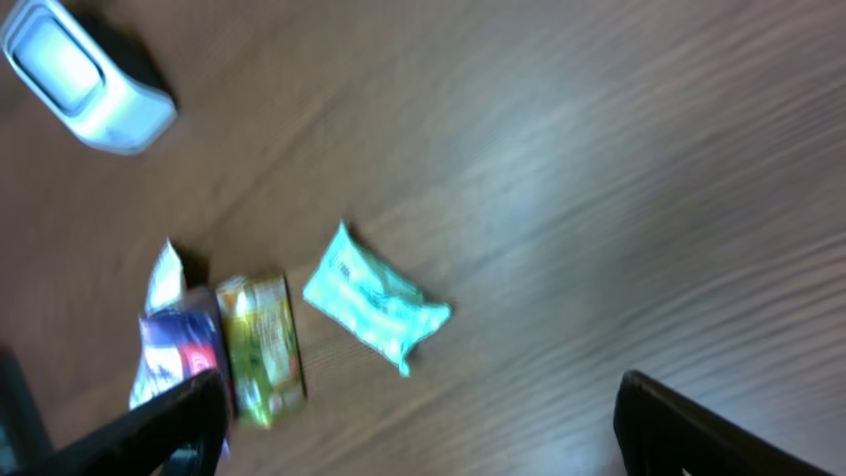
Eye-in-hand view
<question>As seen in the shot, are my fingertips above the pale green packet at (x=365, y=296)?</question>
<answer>No.</answer>
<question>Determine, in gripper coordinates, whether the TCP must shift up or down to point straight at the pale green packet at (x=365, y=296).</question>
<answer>It's down in the gripper's frame.</answer>
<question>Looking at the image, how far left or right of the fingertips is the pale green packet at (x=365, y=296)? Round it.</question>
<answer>5 cm to the left, more or less.</answer>
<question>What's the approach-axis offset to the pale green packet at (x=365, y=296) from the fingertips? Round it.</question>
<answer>Looks like 25 cm.</answer>
